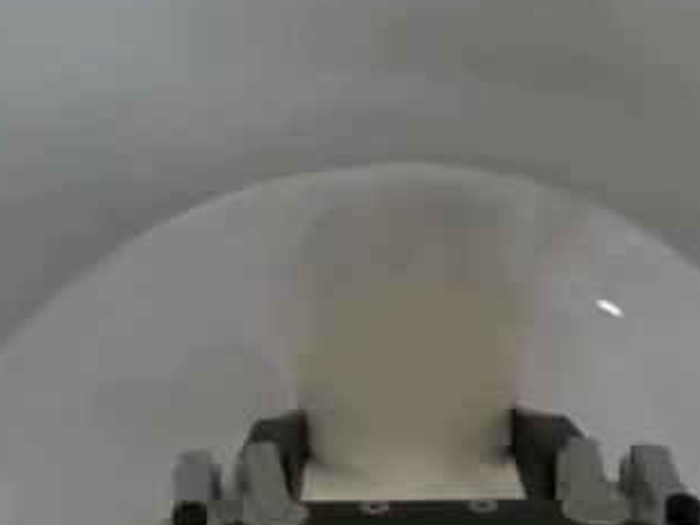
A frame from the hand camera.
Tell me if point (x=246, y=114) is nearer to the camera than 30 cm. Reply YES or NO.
YES.

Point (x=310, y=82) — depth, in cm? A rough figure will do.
24 cm, roughly.

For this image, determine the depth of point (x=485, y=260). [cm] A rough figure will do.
Somewhere near 24 cm.

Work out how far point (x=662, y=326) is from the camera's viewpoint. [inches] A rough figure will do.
Roughly 10 in.

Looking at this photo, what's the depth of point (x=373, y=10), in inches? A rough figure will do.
It's about 10 in away.

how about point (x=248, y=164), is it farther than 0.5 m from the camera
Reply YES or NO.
NO.

